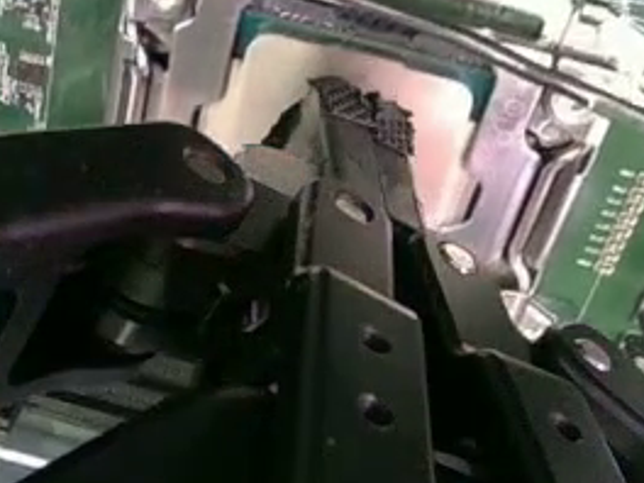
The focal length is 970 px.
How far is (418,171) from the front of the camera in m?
0.166

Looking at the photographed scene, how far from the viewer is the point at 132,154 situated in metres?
0.105

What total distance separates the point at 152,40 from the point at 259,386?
0.089 meters

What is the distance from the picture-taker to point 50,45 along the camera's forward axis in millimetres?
169

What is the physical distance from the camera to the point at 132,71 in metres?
0.164

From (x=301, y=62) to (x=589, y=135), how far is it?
0.050 m

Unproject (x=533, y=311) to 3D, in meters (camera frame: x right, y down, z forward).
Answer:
(0.040, 0.013, 0.186)

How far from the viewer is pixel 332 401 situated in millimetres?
82

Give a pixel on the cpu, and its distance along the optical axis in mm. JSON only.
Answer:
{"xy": [242, 89], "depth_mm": 162}

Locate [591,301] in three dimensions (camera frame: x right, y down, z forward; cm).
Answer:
(5.0, 1.1, 18.5)

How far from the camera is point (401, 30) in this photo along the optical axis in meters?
0.156

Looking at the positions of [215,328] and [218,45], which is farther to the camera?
[218,45]

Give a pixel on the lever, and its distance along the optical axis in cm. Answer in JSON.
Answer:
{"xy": [518, 64], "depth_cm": 15.6}

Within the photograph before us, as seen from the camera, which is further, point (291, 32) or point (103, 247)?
point (291, 32)

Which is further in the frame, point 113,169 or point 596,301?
point 596,301

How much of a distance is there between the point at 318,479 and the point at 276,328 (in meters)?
0.028

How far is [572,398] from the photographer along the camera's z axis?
0.102 metres

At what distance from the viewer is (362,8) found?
6.12 inches
